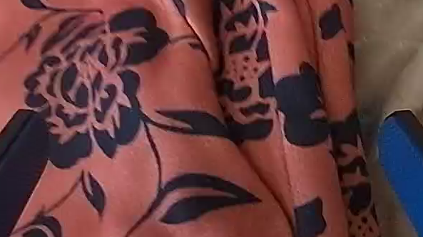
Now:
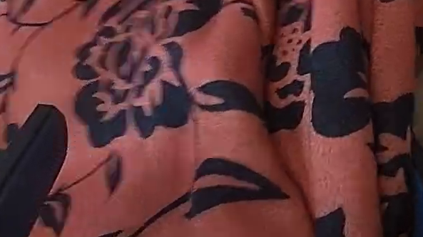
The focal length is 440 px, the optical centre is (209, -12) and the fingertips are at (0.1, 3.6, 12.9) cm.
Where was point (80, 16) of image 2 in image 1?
[25, 50]
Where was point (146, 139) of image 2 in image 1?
[112, 157]
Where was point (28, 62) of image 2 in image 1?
out of view
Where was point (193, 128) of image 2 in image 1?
[150, 142]
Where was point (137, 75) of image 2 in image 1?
[93, 101]
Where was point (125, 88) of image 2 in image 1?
[79, 112]
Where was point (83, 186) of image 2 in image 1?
[66, 207]
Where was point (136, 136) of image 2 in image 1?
[103, 156]
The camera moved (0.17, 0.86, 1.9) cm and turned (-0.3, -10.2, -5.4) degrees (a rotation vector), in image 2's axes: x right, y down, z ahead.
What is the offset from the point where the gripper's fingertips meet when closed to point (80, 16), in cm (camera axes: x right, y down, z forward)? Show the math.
In image 1: (25, 50)
Lens distortion: too large to triangulate
Depth by eye: about 19.2 cm
Right of the camera: about -5.8 cm
Down from the camera: about 1.3 cm
Offset = (right, down, depth) - fingertips = (-5.8, 1.3, 19.2) - (0.1, 3.6, 12.9) = (-5.9, -2.3, 6.3) cm
Between the fingers? no
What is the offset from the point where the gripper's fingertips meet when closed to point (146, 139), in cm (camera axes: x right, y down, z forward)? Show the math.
In image 1: (112, 157)
Lens distortion: too large to triangulate
Depth by eye: about 12.9 cm
Right of the camera: about -1.9 cm
Down from the camera: about 4.7 cm
Offset = (right, down, depth) - fingertips = (-1.9, 4.7, 12.9) - (0.1, 3.6, 12.9) = (-2.0, 1.1, 0.0) cm
Between the fingers? maybe
